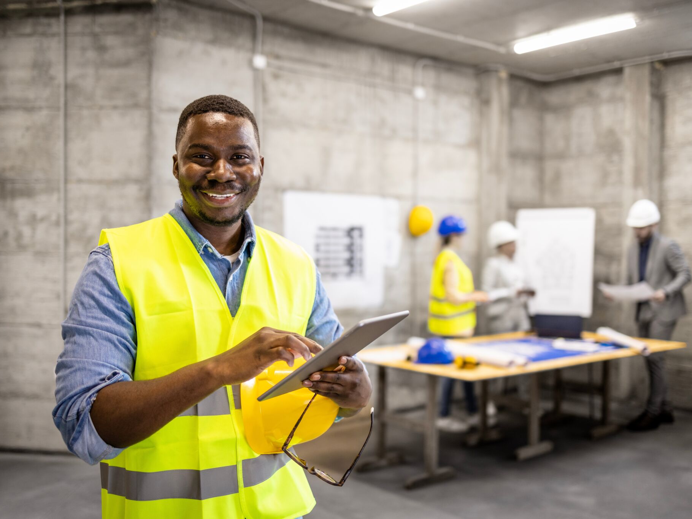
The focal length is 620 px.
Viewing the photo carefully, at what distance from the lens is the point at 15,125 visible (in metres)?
4.66

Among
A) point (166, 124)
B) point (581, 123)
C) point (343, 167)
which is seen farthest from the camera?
point (581, 123)

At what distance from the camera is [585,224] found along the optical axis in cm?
631

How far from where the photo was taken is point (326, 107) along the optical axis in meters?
5.53

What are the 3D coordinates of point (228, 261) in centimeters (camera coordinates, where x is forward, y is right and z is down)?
(141, -27, 0)

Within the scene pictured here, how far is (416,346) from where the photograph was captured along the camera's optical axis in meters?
4.51

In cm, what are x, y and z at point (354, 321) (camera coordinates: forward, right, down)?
(579, 8, 58)

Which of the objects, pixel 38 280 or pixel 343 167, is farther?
pixel 343 167

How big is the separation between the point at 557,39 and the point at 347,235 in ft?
8.61

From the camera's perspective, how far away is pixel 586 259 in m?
6.29

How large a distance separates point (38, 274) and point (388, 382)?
10.6 feet

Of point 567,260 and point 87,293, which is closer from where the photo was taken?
point 87,293

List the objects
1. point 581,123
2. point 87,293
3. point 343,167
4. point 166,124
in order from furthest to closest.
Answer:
point 581,123, point 343,167, point 166,124, point 87,293

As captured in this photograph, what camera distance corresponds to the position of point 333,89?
5.57 metres

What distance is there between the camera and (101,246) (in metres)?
1.29

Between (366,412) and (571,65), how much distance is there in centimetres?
423

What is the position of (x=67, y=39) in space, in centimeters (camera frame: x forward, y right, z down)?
(457, -203, -161)

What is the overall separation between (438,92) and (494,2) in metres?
1.67

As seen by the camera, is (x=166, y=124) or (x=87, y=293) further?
(x=166, y=124)

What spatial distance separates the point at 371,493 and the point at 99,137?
316 cm

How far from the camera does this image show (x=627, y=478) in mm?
4278

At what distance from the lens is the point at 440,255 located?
212 inches

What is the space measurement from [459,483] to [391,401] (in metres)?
1.95
